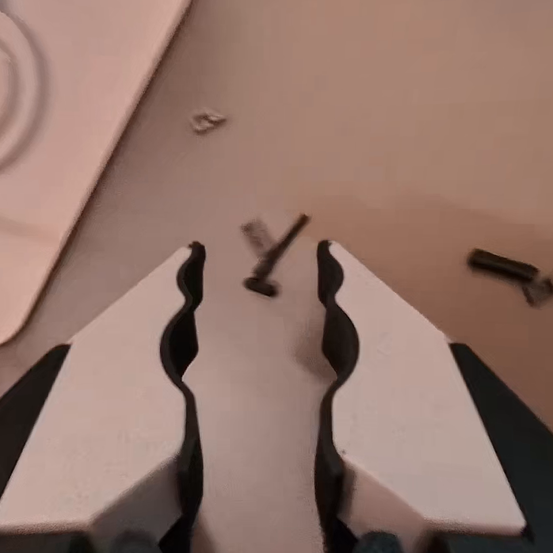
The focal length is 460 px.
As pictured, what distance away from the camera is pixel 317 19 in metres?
0.21

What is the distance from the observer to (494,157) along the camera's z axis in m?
0.20

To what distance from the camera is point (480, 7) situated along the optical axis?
0.20 m

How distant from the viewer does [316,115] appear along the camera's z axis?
208mm

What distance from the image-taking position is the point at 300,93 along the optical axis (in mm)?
210

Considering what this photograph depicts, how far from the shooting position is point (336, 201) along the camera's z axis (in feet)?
0.68

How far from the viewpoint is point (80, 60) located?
224mm

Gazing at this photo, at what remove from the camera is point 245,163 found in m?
0.21

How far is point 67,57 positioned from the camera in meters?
0.23
